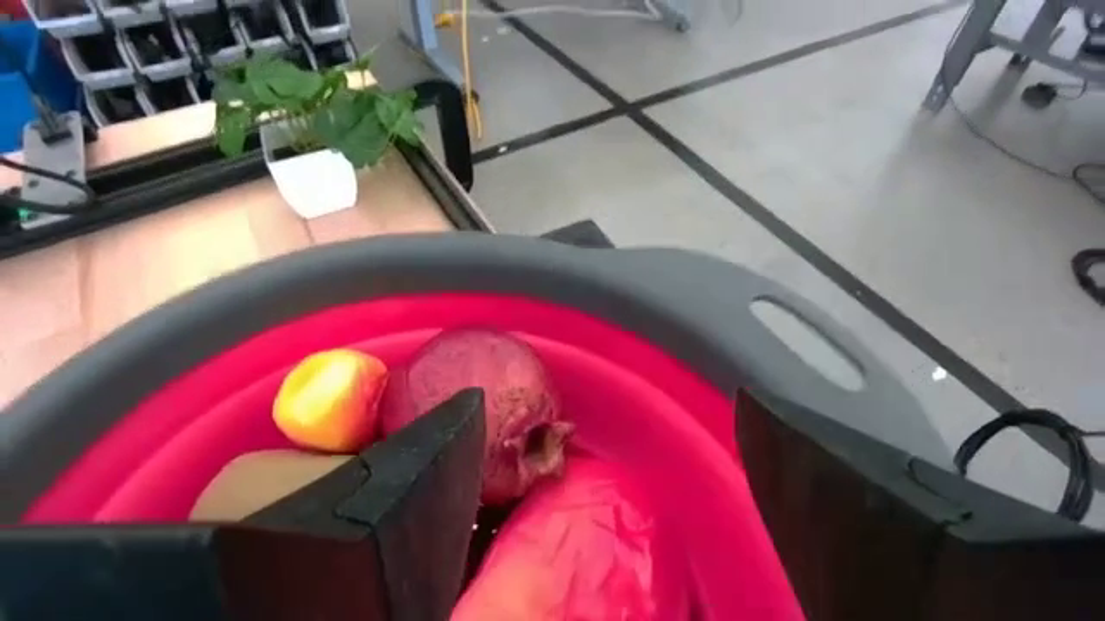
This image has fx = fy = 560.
open gripper how much for the yellow-orange fruit? [centimeters] Number only. 2.7
